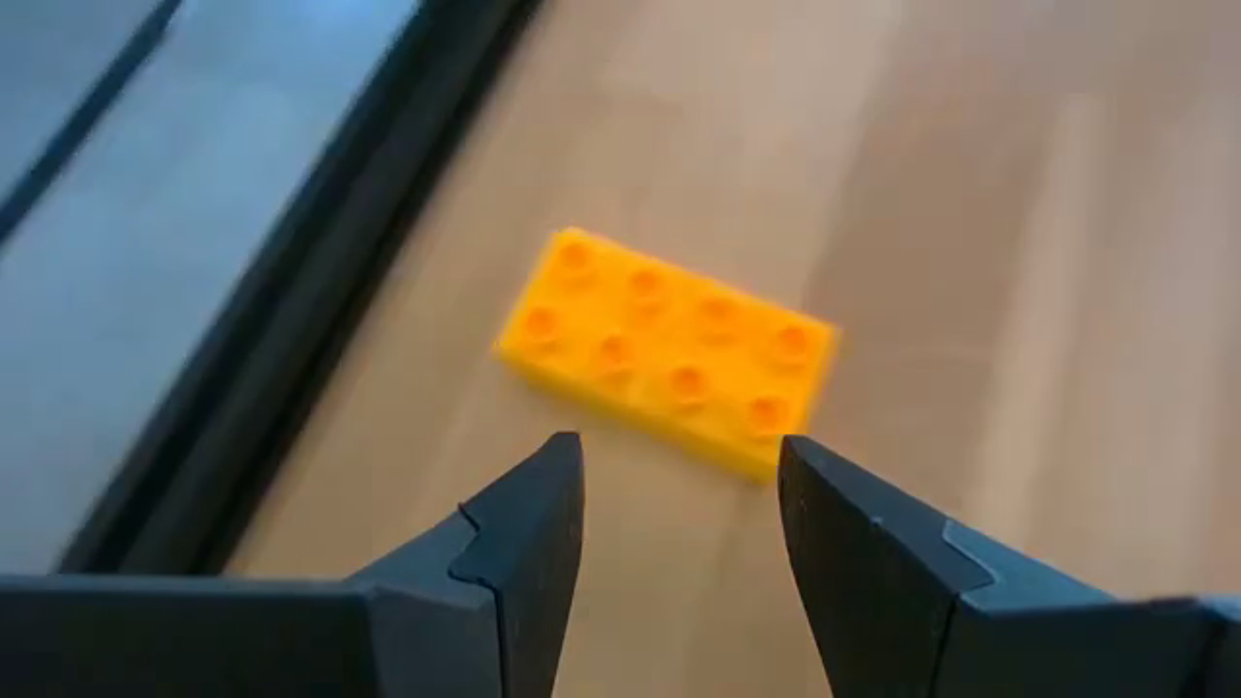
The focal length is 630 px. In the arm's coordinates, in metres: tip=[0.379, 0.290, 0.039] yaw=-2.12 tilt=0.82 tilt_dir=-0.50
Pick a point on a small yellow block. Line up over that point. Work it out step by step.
Small yellow block: at (635, 336)
Where the gripper would land: (680, 513)
Error right in the image ~ -0.009 m
Error up in the image ~ 0.033 m
Image right, in the arm's axes = (cos(yaw), sin(yaw)) = (cos(-2.12), sin(-2.12)) = (-0.522, -0.853)
Image up, in the arm's axes = (-sin(yaw), cos(yaw)) = (0.853, -0.522)
Move = error right * image right + error up * image up = -0.009 * (-0.522, -0.853) + 0.033 * (0.853, -0.522) = (0.033, -0.010) m
Target = tip + move = (0.379, 0.290) + (0.033, -0.010) = (0.412, 0.280) m
Distance to move = sqrt(0.033**2 + (-0.010)**2) = 0.034 m
Already lined up (within 0.02 m)? 0.034 >= 0.02, so no
